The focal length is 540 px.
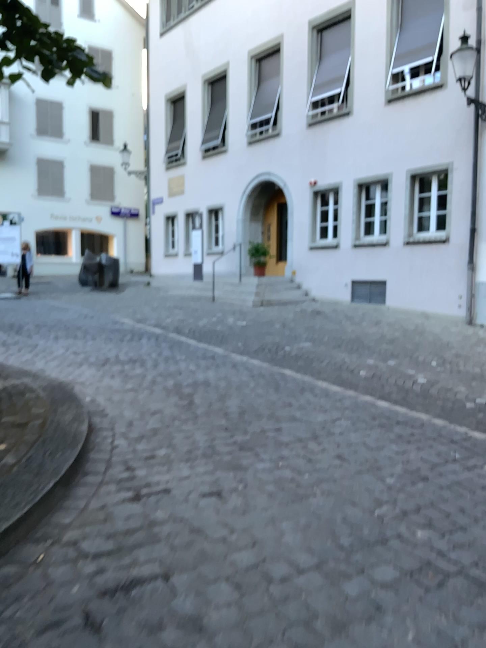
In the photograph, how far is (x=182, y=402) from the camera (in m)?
4.78

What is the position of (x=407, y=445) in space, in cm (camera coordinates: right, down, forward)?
(128, 99, 419)

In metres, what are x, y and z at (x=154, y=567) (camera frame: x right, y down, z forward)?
(-0.35, 1.01, 2.19)

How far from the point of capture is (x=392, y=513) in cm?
293

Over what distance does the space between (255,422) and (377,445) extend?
37.8 inches

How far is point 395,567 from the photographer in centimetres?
240

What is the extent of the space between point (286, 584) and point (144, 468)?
4.36ft

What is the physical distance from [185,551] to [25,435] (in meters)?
1.56

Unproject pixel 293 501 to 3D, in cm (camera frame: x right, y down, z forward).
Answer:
(28, 101, 297)

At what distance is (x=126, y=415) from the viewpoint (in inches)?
168

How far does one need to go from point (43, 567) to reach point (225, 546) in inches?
30.0

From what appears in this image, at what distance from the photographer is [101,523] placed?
8.21 ft

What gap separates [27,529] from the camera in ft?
7.80

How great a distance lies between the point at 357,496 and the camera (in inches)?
122

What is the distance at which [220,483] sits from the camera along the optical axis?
10.2 feet

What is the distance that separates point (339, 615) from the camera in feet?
6.61
